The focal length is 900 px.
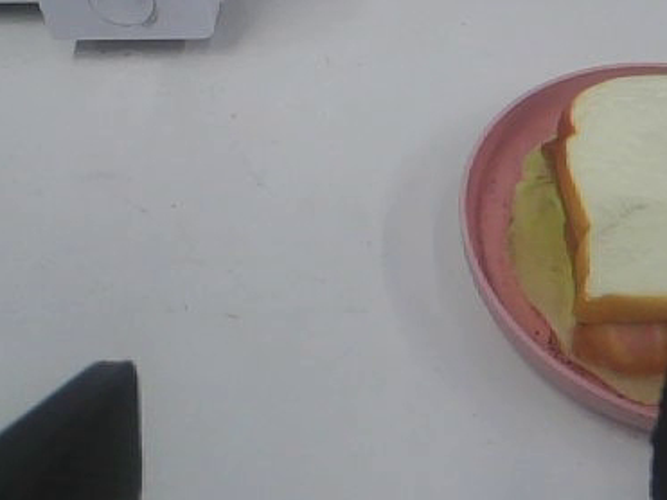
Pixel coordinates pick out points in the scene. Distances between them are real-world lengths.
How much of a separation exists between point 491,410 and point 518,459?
0.93 inches

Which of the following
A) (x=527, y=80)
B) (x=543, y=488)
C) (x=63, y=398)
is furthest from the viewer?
(x=527, y=80)

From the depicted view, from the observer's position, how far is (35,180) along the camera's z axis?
0.486 metres

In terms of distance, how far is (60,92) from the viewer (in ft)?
1.722

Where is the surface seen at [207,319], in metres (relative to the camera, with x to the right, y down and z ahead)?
(-0.058, 0.032, 0.428)

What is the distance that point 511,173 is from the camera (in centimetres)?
44.2

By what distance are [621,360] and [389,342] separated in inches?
4.06

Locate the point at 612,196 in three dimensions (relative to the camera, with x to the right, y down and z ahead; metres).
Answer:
(0.122, -0.023, 0.387)

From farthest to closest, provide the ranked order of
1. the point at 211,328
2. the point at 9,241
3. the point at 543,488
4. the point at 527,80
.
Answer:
the point at 527,80, the point at 9,241, the point at 211,328, the point at 543,488

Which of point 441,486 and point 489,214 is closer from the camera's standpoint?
point 441,486

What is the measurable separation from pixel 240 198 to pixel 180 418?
12.3 centimetres

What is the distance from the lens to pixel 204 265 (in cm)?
44.6

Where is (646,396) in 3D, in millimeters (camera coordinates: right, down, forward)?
(131, 62, 375)

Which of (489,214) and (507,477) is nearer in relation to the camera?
(507,477)

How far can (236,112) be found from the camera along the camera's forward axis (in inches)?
19.96

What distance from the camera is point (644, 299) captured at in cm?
36.0

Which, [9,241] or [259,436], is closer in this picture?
[259,436]

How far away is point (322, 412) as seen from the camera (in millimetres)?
396

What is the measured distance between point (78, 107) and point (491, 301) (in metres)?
0.268

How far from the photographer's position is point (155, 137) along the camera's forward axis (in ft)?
1.638

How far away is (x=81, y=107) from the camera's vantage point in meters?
0.517

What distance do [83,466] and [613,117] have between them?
0.361 metres

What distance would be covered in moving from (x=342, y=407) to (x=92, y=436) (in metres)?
0.298
